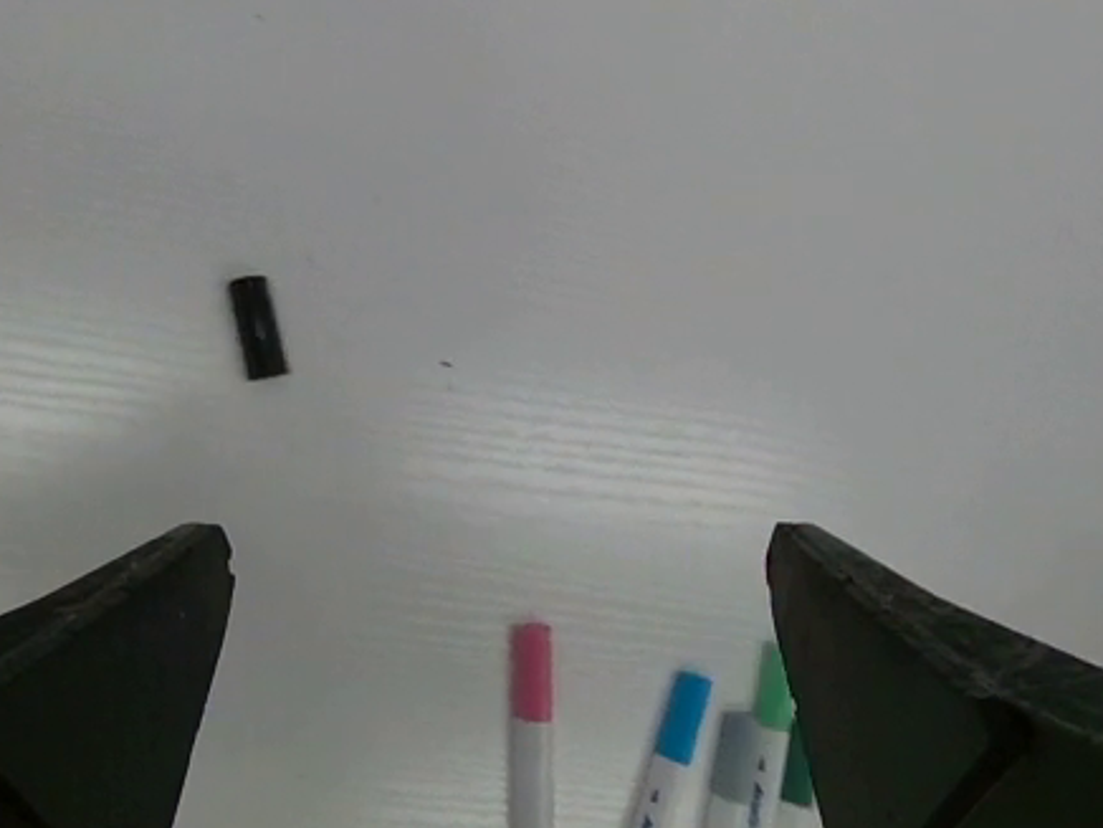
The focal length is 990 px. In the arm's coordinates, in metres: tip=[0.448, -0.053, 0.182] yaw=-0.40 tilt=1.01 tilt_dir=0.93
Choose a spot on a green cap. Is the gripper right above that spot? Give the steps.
Green cap: at (772, 715)
Spot straight below the gripper: (325, 522)
Gap right in the picture ≈ 0.159 m
Gap up in the picture ≈ -0.072 m
Picture right, in the arm's axes = (cos(yaw), sin(yaw)) = (cos(-0.40), sin(-0.40)) = (0.921, -0.389)
Picture up, in the arm's axes = (-sin(yaw), cos(yaw)) = (0.389, 0.921)
Move = gap right × picture right + gap up × picture up = 0.159 × (0.921, -0.389) + (-0.072) × (0.389, 0.921) = (0.118, -0.128) m
Target = tip + move = (0.448, -0.053) + (0.118, -0.128) = (0.566, -0.181) m
Length of the move = √(0.118² + (-0.128)²) = 0.174 m
Lined up (within 0.02 m)? 0.174 ≥ 0.02, so no
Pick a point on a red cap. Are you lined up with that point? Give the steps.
Red cap: at (532, 639)
Spot straight below the gripper: (325, 522)
Gap right in the picture ≈ 0.067 m
Gap up in the picture ≈ -0.039 m
Picture right, in the arm's axes = (cos(yaw), sin(yaw)) = (cos(-0.40), sin(-0.40)) = (0.921, -0.389)
Picture up, in the arm's axes = (-sin(yaw), cos(yaw)) = (0.389, 0.921)
Move = gap right × picture right + gap up × picture up = 0.067 × (0.921, -0.389) + (-0.039) × (0.389, 0.921) = (0.047, -0.062) m
Target = tip + move = (0.448, -0.053) + (0.047, -0.062) = (0.495, -0.115) m
Length of the move = √(0.047² + (-0.062)²) = 0.078 m
Lined up (within 0.02 m)? 0.078 ≥ 0.02, so no
